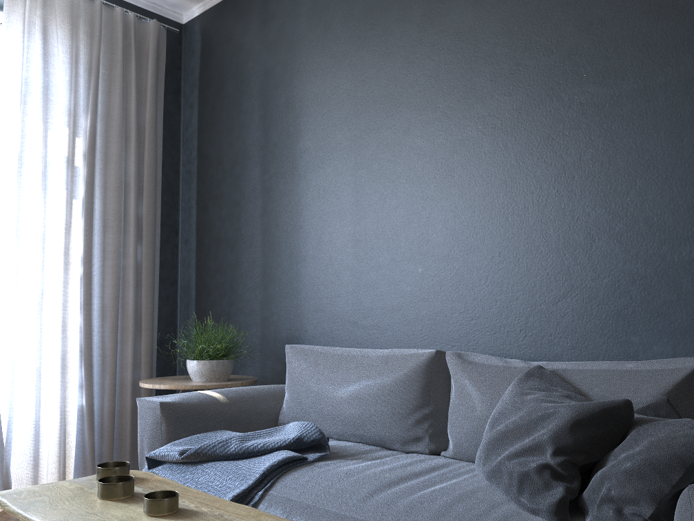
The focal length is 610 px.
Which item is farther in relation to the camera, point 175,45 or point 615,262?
point 175,45

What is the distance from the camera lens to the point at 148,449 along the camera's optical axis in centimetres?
243

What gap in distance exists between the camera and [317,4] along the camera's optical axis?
3.30 meters

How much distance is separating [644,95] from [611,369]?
3.15ft

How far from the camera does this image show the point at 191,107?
4.08 meters

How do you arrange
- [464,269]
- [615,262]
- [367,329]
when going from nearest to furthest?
[615,262] → [464,269] → [367,329]

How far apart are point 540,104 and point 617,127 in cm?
32

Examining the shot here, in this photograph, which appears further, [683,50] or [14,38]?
[14,38]

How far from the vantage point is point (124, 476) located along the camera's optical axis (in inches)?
50.6

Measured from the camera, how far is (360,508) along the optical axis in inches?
67.0

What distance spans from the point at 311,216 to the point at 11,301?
1.60 meters

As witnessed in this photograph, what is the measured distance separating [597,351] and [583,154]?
2.35ft

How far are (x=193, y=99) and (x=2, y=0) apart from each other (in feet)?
3.85

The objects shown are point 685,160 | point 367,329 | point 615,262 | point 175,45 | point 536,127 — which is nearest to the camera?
point 685,160

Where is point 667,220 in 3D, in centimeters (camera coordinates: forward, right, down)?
(203, 107, -13)

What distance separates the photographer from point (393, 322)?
2790mm

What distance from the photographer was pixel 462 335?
2536mm

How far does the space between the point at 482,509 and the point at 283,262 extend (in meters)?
2.01

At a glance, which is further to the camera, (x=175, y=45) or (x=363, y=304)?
(x=175, y=45)

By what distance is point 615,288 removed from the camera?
2.13 meters

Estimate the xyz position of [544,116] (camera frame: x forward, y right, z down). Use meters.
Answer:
(2.36, 0.76, -0.56)

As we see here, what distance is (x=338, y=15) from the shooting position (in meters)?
3.18

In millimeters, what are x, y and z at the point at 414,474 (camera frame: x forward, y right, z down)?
(1915, 212, 674)
